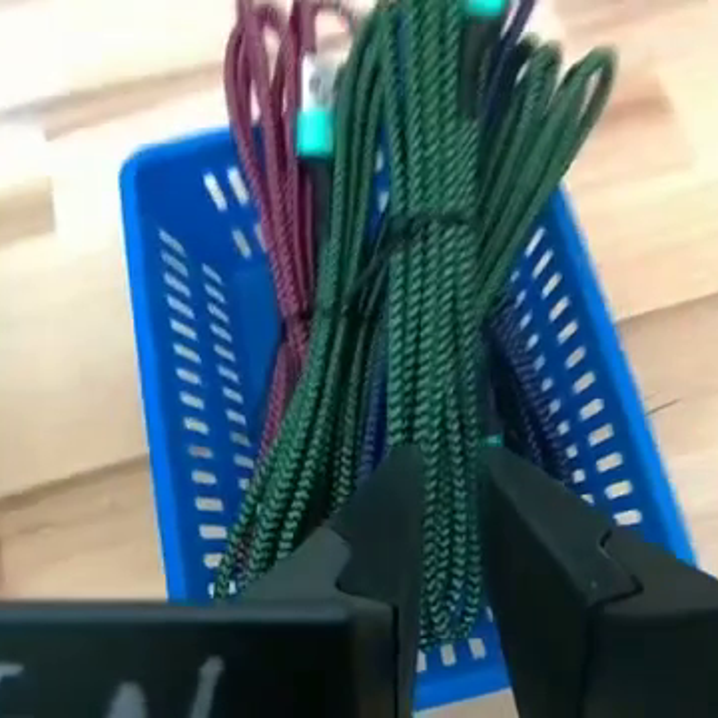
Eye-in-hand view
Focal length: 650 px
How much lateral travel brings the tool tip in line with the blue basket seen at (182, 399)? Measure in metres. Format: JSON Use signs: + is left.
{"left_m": 0.065}
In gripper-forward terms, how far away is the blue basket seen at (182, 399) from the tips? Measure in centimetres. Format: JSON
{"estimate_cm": 5.7}
